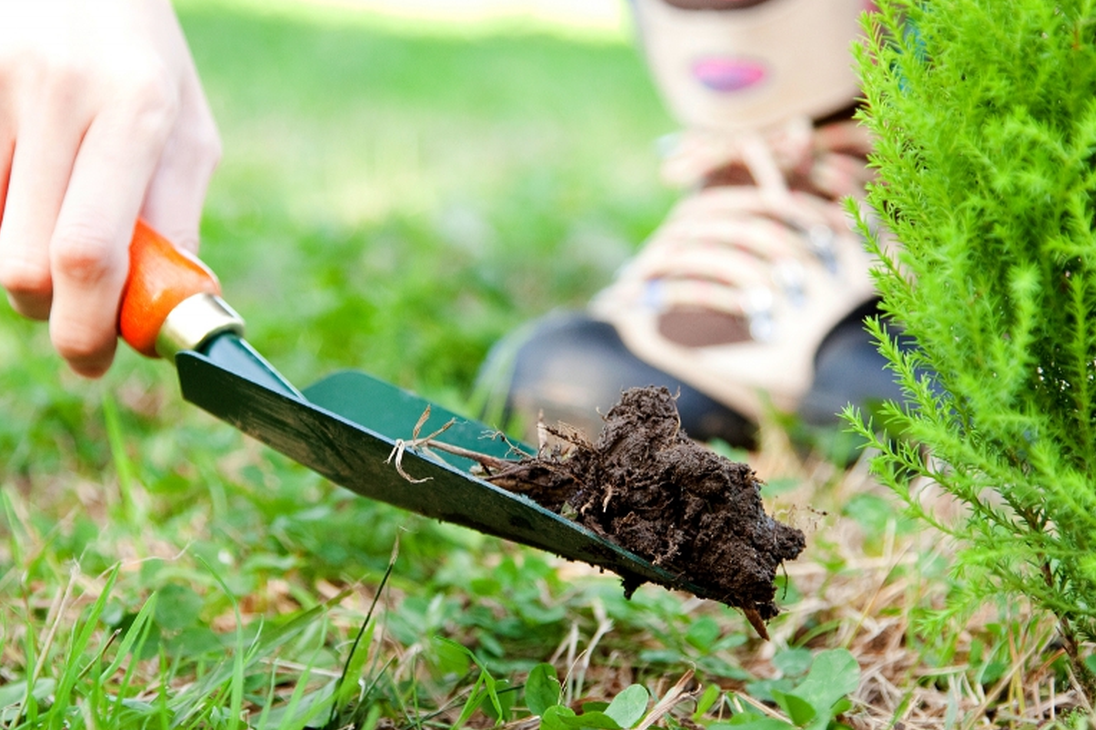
Which is farther away in this picture, the garden trowel at pixel <312, 416> or the beige hiking shoe at pixel <742, 205>?
=> The beige hiking shoe.
How far is the garden trowel at pixel <312, 416> located from the orange trowel handle at pixel <147, 244>, in cm? A rough figure will do. Say it as you would aloud.
=> Eight centimetres.
So which is further, the clump of dark soil at pixel <664, 502> or the orange trowel handle at pixel <147, 244>?
=> The orange trowel handle.
